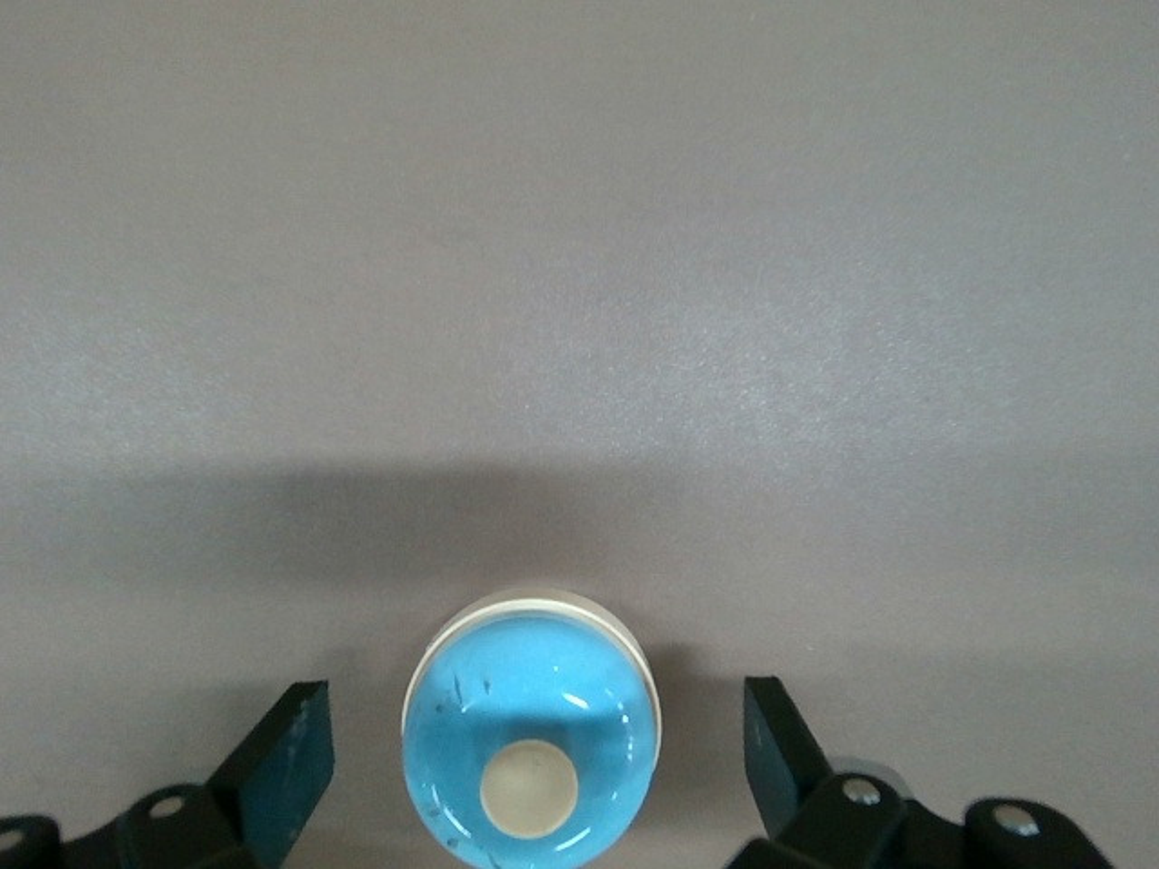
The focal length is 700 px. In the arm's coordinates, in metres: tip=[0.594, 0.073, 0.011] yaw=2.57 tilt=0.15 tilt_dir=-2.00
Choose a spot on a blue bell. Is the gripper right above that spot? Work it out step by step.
Blue bell: at (529, 763)
Going straight down, the gripper lands at: (537, 692)
Error right in the picture ≈ 0.000 m
Error up in the picture ≈ -0.007 m
Picture right, in the arm's axes = (cos(yaw), sin(yaw)) = (cos(2.57), sin(2.57)) = (-0.841, 0.541)
Picture up, in the arm's axes = (-sin(yaw), cos(yaw)) = (-0.541, -0.841)
Move = error right * picture right + error up * picture up = 0.000 * (-0.841, 0.541) + (-0.007) * (-0.541, -0.841) = (0.004, 0.006) m
Goal = tip + move = (0.594, 0.073) + (0.004, 0.006) = (0.598, 0.079) m
Distance to move = sqrt(0.004^2 + 0.006^2) = 0.007 m
Lined up (within 0.02 m)? 0.007 < 0.02, so yes
